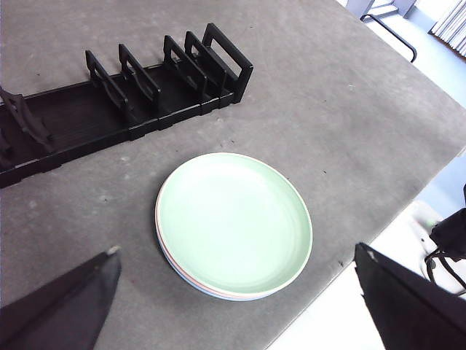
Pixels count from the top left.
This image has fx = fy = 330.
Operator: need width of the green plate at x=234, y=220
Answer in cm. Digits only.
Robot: 20.2
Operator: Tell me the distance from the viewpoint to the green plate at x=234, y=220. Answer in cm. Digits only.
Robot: 44.9
